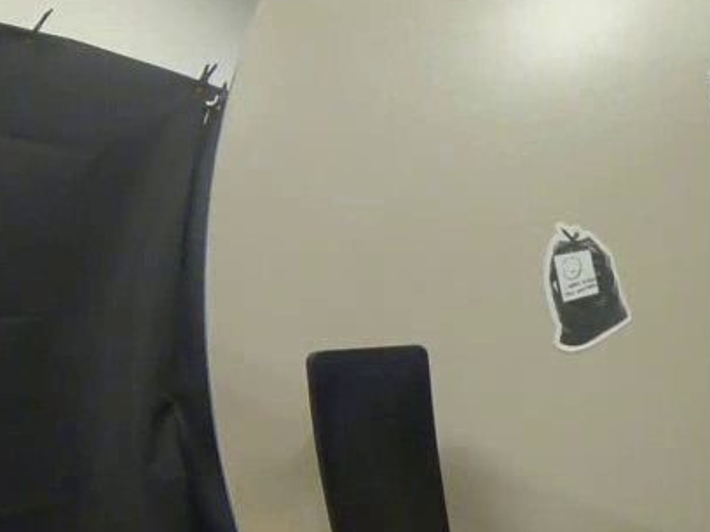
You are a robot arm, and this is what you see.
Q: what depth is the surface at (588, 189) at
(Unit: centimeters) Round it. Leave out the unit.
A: 21
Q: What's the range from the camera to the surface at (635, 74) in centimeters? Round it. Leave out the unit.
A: 23
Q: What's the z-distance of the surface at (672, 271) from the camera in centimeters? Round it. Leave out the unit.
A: 21
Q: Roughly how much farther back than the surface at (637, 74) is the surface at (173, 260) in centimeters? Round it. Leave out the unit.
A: 81
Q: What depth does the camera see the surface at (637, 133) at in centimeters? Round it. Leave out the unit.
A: 22
